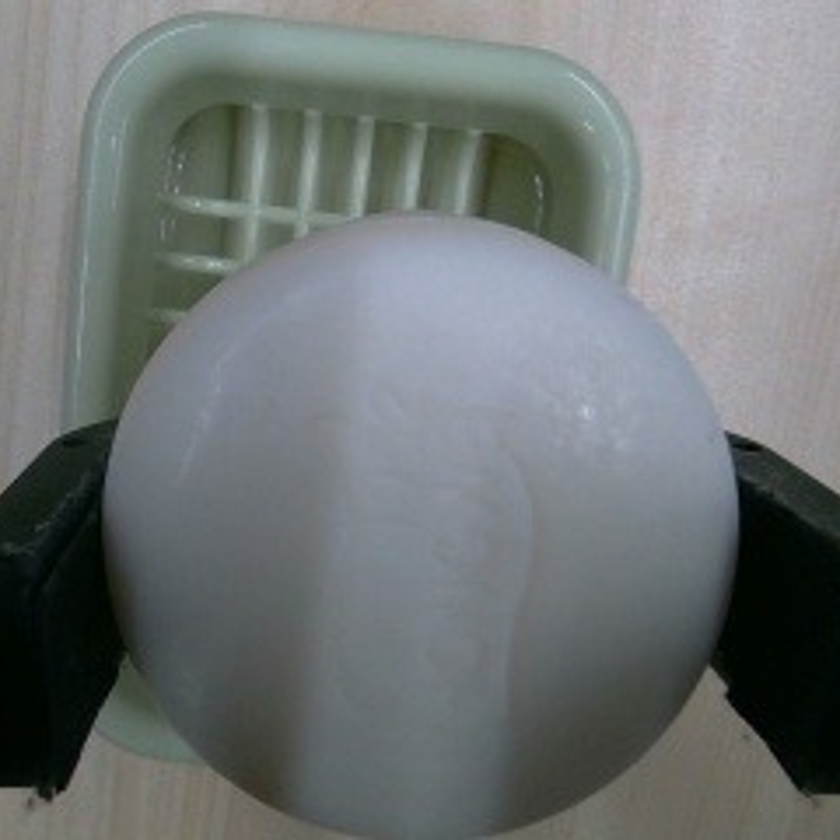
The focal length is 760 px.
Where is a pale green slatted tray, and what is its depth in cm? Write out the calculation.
Position in the image: (117, 264)
Opposite edges: (80, 235), (604, 95)
Apparent size = √((604 − 80)² + (235 − 95)²) = 542 px
Actual size ≈ 8.0 cm
Distance = focal length × actual size / apparent size = 760 × 8.0 / 542 = 11.2 cm
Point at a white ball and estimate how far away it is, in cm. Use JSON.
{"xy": [425, 526], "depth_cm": 6.8}
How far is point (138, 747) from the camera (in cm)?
12.4
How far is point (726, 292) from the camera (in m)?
0.145
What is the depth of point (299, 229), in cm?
13.0
